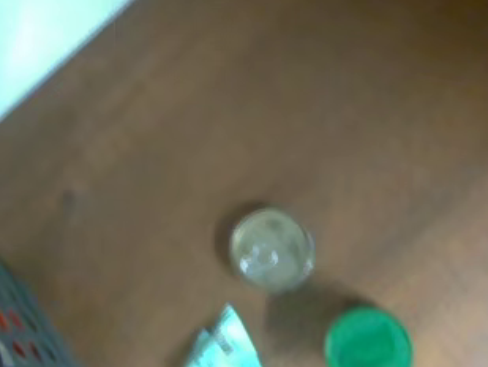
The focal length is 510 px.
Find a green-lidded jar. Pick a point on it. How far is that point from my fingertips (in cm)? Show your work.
Where the fingertips would meet: pixel (259, 341), depth ≈ 9.5 cm
Green-lidded jar: pixel (368, 345), depth ≈ 38.9 cm
Ahead = object depth - fingertip depth = 38.9 - 9.5 = 29.4 cm
Right of the fingertips ≈ 8.2 cm
Down from the fingertips ≈ 11.1 cm
Straight-line distance = √(ahead² + right² + down²) = √(29.4² + 8.2² + 11.1²) = 32.5 cm
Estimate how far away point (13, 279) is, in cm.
54.8
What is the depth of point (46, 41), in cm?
58.3
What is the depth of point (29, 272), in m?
0.560
